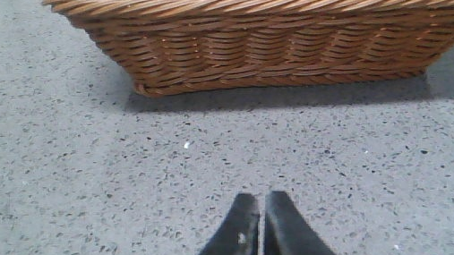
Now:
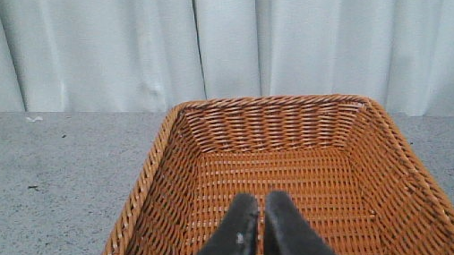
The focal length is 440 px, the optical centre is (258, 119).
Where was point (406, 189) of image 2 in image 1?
out of view
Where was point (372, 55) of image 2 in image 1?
out of view
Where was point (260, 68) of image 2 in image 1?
out of view
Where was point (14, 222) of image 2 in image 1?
out of view
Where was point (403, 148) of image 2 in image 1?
out of view
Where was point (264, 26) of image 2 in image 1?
out of view
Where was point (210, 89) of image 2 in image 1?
out of view
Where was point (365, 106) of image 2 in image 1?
out of view
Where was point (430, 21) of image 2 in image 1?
out of view
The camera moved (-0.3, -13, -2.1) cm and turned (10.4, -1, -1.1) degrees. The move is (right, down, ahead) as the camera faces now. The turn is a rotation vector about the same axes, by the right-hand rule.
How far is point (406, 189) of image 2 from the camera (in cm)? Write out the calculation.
Same point in image 1: out of view, so can't triangulate
Depth ≈ 37.0 cm
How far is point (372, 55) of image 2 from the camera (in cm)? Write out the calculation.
Same point in image 1: out of view, so can't triangulate
Depth ≈ 61.3 cm
